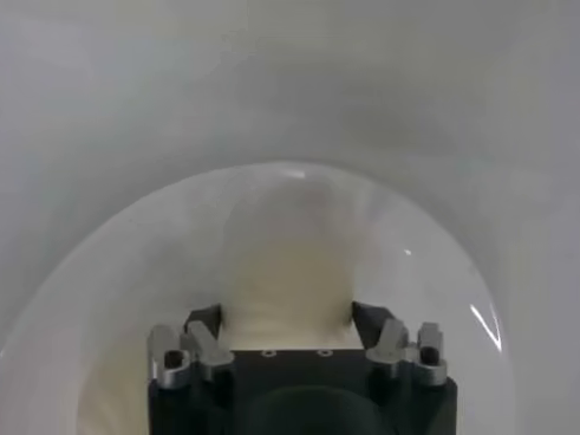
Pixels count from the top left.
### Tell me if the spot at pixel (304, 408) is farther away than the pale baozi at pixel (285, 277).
No.

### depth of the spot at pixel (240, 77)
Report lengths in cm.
23.5cm.

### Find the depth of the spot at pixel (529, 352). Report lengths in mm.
291mm.

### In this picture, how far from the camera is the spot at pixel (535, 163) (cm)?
29.0cm.

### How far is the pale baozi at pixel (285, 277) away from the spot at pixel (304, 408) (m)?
0.105m.

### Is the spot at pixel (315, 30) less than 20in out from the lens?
Yes.

